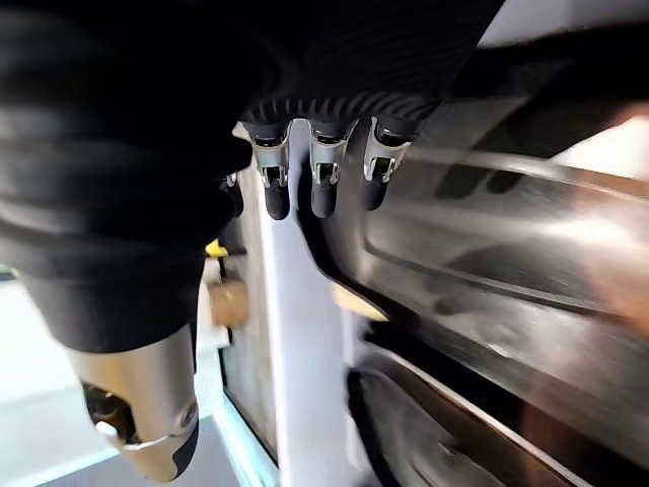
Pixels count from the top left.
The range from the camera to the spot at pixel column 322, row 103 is 7.5 cm.
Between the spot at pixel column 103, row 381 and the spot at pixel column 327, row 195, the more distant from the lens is the spot at pixel column 327, row 195.
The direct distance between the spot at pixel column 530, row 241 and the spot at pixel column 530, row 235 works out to 0.3 cm.
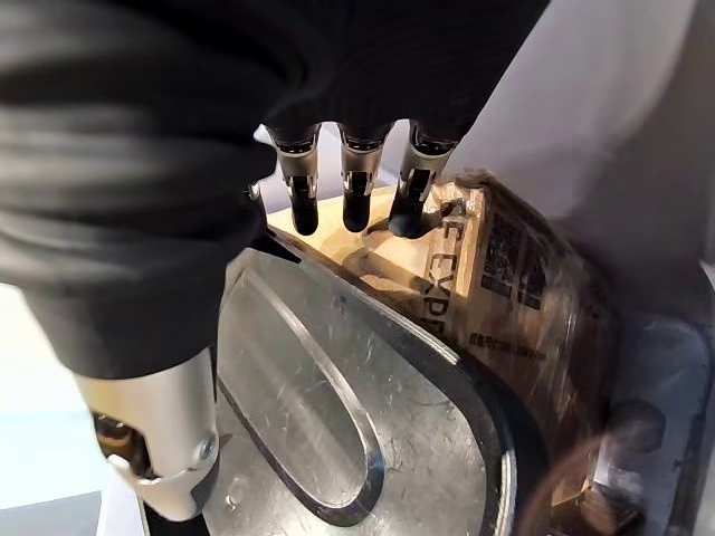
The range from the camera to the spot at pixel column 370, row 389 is 15.0 cm.
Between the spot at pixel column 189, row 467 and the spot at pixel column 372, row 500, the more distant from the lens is the spot at pixel column 372, row 500.
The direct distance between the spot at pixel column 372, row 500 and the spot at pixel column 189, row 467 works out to 9.3 cm.
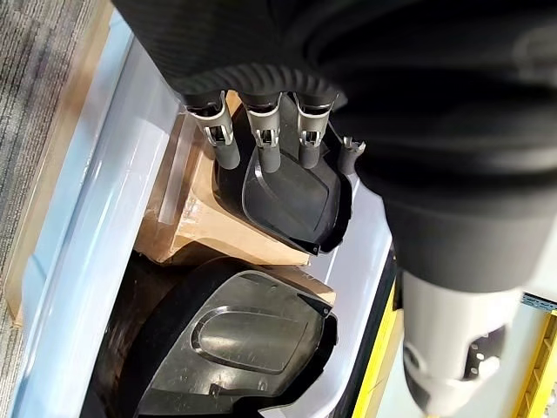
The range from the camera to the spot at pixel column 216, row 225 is 27.4 cm.
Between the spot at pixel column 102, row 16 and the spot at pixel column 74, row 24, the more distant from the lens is the spot at pixel column 74, row 24.
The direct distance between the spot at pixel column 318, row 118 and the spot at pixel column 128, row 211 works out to 11.0 cm.
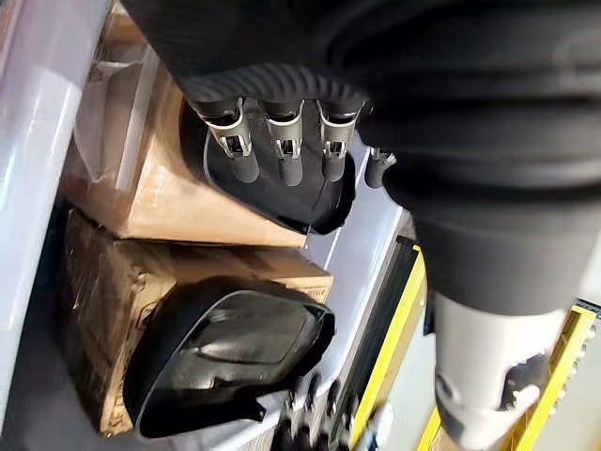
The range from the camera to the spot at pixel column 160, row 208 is 25.2 cm.
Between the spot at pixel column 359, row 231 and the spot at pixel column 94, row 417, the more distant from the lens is the spot at pixel column 359, row 231.
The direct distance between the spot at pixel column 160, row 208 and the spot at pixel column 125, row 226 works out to 3.0 cm.
